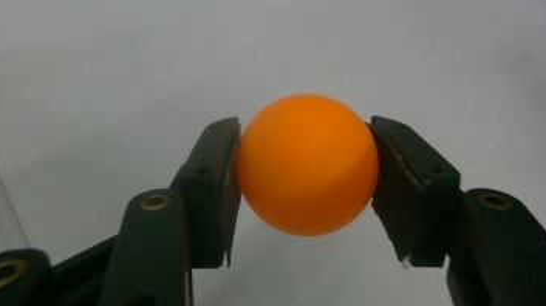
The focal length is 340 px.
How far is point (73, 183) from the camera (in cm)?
16.2
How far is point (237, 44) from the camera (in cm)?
23.9
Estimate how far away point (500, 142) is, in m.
0.270
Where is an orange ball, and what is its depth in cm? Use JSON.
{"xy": [307, 161], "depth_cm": 6.9}
